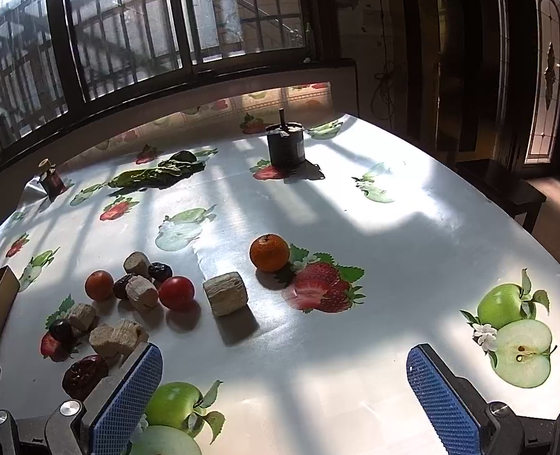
For this image, determine the depth of the beige cylinder near (225, 294). Around 20.9 cm
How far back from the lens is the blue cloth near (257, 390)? Not visible
